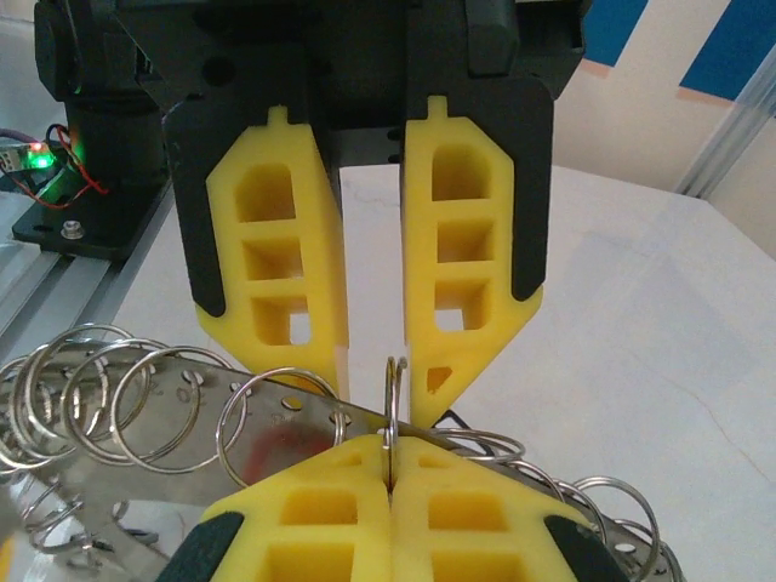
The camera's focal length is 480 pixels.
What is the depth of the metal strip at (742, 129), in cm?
69.2
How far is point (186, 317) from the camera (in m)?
0.291
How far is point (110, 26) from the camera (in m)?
0.278
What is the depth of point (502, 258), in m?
0.090
